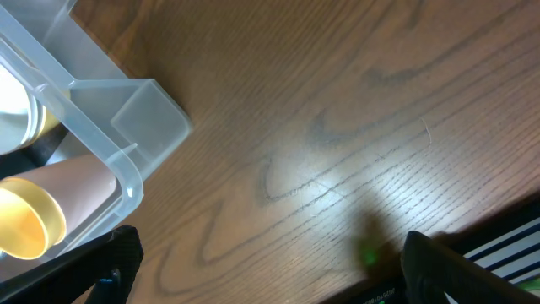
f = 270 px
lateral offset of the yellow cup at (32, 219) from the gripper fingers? left by 197 millimeters
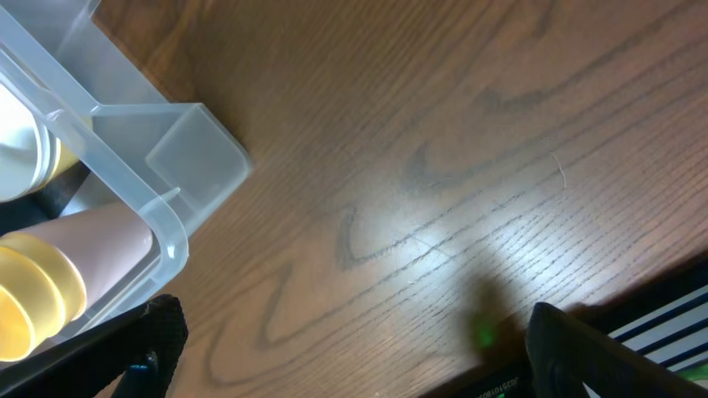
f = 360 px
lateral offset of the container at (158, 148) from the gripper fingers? left by 163 millimeters
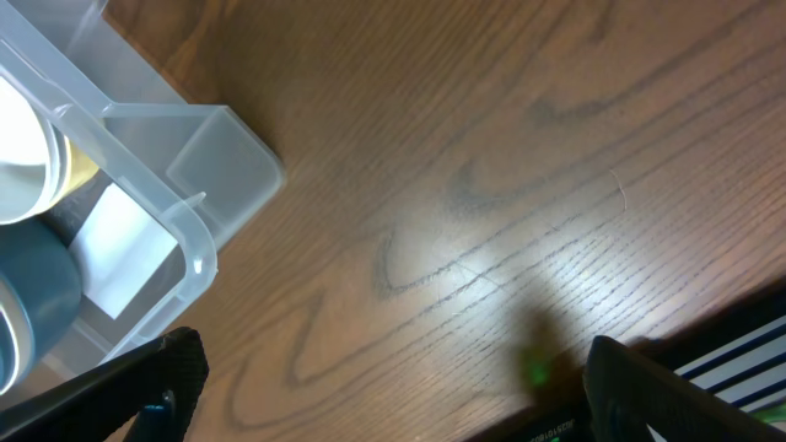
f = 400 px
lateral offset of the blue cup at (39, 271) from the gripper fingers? left by 265 millimeters
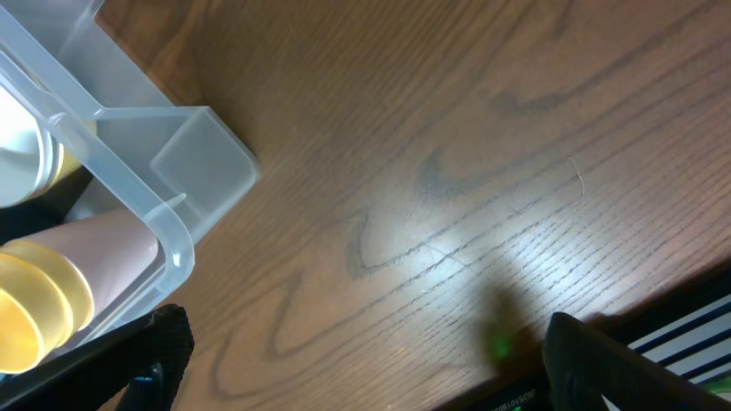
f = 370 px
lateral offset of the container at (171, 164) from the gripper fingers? left by 158 millimeters
